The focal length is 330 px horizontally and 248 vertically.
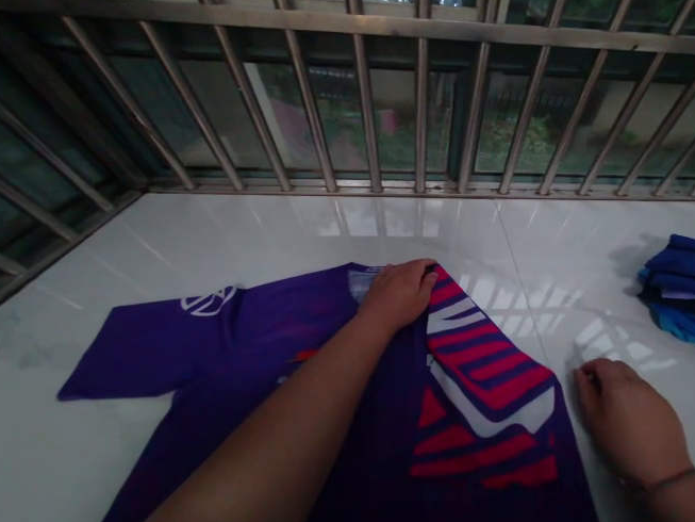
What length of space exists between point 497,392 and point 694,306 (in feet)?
1.10

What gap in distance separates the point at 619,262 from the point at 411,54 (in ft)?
2.11

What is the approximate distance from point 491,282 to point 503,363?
67.4 centimetres

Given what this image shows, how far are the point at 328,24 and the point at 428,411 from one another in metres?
0.70

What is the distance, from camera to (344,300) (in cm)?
57.2

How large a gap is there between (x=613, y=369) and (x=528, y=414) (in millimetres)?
123

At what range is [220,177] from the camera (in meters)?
0.90

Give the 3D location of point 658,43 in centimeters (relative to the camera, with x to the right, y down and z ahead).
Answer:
(46.8, -44.4, 33.5)

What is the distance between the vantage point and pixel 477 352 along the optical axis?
1.524 feet

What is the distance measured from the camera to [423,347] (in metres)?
0.49

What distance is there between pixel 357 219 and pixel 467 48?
568mm

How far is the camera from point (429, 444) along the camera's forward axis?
402 millimetres

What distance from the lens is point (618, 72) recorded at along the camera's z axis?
419mm

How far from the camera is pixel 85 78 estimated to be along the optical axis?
0.69 metres

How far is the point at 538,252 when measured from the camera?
2.851ft

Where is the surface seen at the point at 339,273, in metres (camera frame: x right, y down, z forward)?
(-0.007, 0.027, 0.613)

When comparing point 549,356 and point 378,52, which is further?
point 378,52

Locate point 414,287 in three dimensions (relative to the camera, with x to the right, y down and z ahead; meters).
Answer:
(0.101, 0.054, 0.505)

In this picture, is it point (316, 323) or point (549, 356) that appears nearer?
point (549, 356)

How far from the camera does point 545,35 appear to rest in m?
0.38
